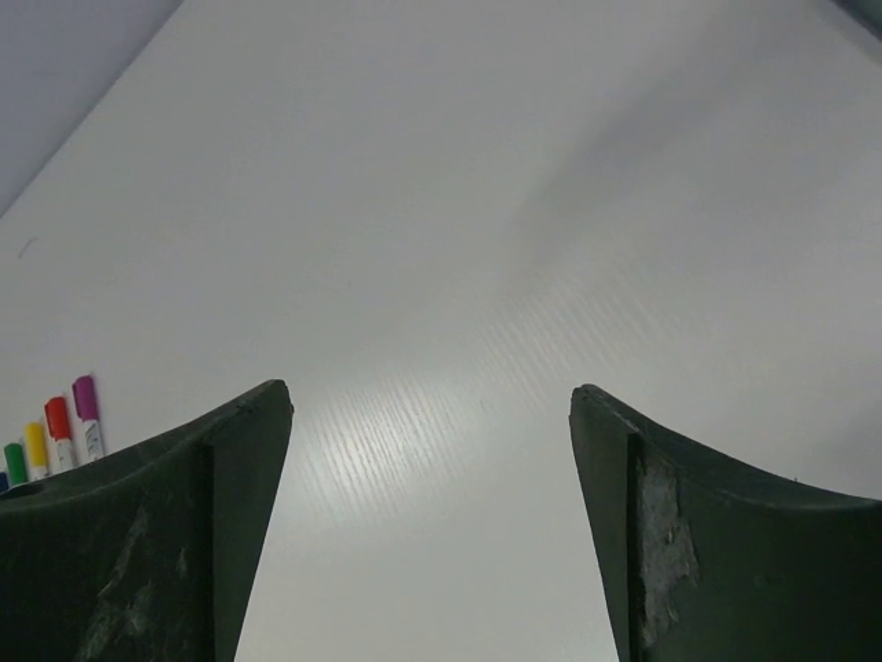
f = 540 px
Prompt: fingers to the magenta-ended pen at pixel [84, 386] how far
Use mm.
Response: Roughly 443 mm.

